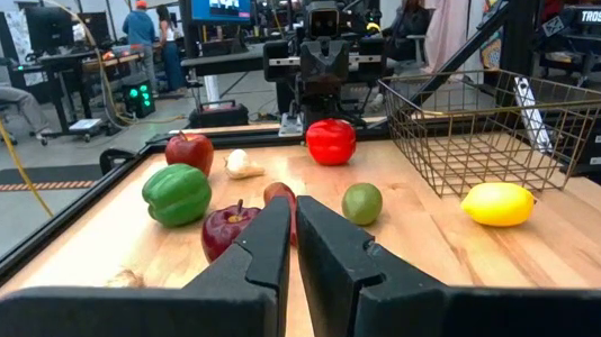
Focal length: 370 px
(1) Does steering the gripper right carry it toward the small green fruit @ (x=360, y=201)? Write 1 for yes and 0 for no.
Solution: 1
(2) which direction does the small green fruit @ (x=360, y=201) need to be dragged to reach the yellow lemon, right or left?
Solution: right
